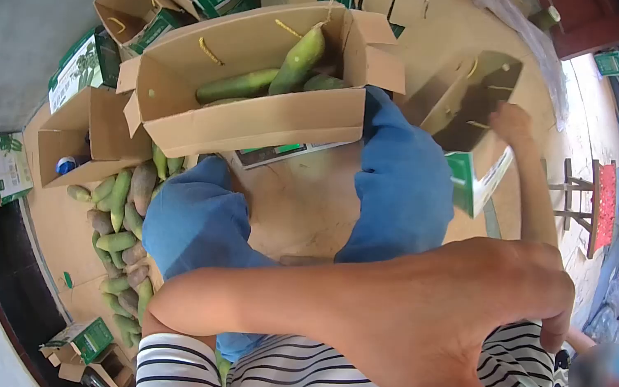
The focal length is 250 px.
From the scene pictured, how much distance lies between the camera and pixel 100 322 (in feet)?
2.591

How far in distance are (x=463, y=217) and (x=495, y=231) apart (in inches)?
6.67

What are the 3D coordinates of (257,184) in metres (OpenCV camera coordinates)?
(-0.148, -0.025, 0.707)

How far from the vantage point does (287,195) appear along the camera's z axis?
71.7 centimetres

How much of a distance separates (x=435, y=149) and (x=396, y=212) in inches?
3.92

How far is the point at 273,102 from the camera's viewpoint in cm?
33.2

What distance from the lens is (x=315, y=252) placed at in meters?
0.726

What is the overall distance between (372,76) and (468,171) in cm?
27.3

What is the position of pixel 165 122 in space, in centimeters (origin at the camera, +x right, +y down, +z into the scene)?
(-22.1, -11.4, 33.8)

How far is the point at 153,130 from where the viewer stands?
0.346 metres

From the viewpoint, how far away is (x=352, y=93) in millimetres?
329

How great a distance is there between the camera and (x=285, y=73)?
444 mm

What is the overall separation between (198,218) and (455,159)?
43.6 centimetres

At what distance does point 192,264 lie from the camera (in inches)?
9.96

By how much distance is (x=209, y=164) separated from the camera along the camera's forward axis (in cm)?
47.0

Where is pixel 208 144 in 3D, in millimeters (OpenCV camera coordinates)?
(-166, -83, 390)

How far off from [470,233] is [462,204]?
25.5 centimetres
